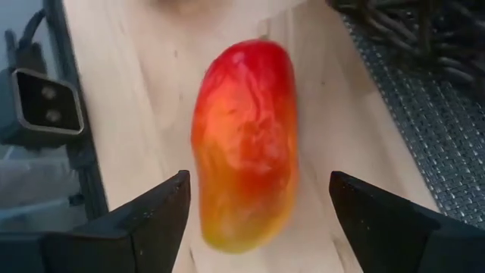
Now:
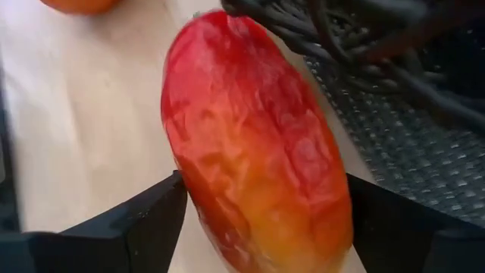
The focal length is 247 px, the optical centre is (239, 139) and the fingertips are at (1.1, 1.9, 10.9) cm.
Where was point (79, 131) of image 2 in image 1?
[150, 98]
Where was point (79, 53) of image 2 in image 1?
[147, 24]
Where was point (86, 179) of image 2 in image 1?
[156, 139]
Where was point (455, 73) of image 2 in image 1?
out of view
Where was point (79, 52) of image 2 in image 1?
[147, 23]
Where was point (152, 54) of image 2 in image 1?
[216, 30]
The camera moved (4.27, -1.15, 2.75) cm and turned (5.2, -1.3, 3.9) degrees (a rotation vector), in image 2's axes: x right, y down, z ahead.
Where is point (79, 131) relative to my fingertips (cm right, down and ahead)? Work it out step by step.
In image 1: (150, 98)
Lens distortion: small
Corrected for the turn = (150, 98) rotated by (-5.2, 1.3, -3.9) degrees = (155, 127)
Disparity in x = 155 − 79 = 76 px
Pixels from centre = 155 − 239 = -84 px
Depth = (focal length × move right − pixels from centre × move ahead) ÷ disparity = (247 × 4.27 − (-84) × 2.75) ÷ 76 = (1054.69 − (-231)) ÷ 76 = 1285.69 ÷ 76 = 16.9 cm
Right of the camera ≈ -11.2 cm
Down from the camera ≈ -0.5 cm
Offset = (right, down, depth) − fingertips = (-11.2, -0.5, 16.9) − (1.1, 1.9, 10.9) = (-12.3, -2.4, 6.0) cm
If I closed now, would that point be between the fingertips? no
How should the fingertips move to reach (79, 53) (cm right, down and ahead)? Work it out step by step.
In image 1: (147, 24)
Lens distortion: small
Corrected for the turn = (147, 24) rotated by (-5.2, 1.3, -3.9) degrees = (150, 57)
Disparity in x = 150 − 79 = 71 px
Pixels from centre = 150 − 239 = -89 px
Depth = (focal length × move right − pixels from centre × move ahead) ÷ disparity = (247 × 4.27 − (-89) × 2.75) ÷ 71 = (1054.69 − (-244.75)) ÷ 71 = 1299.44 ÷ 71 = 18.3 cm
Right of the camera ≈ -12.1 cm
Down from the camera ≈ -6.4 cm
Offset = (right, down, depth) − fingertips = (-12.1, -6.4, 18.3) − (1.1, 1.9, 10.9) = (-13.2, -8.3, 7.4) cm
If I closed now, would that point be between the fingertips? no
